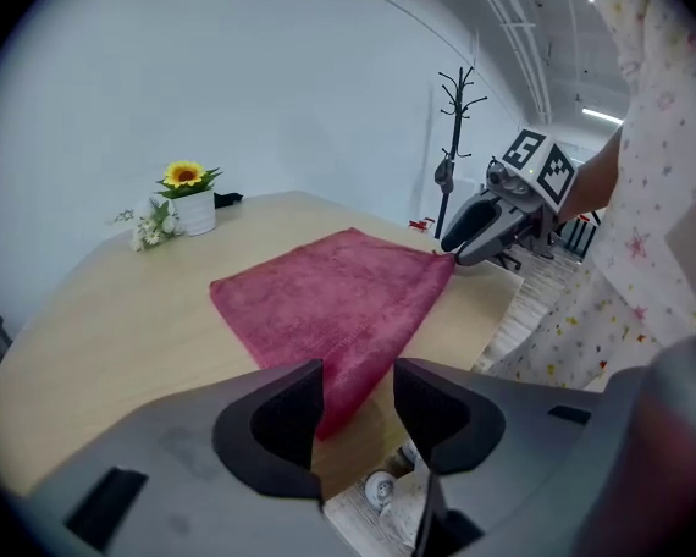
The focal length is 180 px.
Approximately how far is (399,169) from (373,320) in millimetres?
1399

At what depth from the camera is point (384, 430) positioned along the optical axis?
3.71 inches

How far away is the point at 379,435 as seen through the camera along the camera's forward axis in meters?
0.09

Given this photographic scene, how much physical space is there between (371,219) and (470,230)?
0.26 metres

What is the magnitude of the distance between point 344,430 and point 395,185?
1462mm

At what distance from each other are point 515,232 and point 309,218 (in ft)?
1.41

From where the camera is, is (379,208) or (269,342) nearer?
(269,342)

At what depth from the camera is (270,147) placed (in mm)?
729

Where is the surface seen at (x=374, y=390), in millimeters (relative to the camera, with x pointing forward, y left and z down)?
(118, -18, 78)

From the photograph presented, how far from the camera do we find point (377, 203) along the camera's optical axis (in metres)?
1.27

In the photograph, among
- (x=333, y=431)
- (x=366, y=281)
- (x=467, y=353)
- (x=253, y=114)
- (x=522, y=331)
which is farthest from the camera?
(x=522, y=331)

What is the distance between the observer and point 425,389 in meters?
0.07

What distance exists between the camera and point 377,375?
0.412 ft

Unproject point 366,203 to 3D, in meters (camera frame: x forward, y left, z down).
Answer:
(1.219, -0.129, -0.523)

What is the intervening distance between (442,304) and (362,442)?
15.4 cm

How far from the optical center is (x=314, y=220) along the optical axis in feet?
1.45

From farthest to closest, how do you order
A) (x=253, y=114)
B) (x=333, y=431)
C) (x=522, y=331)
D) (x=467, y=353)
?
(x=522, y=331)
(x=253, y=114)
(x=467, y=353)
(x=333, y=431)

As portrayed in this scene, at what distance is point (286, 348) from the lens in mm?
144

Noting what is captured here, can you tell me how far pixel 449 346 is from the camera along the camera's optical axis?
0.472ft

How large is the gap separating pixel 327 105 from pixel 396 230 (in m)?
0.91

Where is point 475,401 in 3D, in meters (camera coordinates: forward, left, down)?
(0.047, -0.041, 0.041)

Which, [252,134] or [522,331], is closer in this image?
[252,134]

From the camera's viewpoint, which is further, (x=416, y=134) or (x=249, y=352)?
(x=416, y=134)
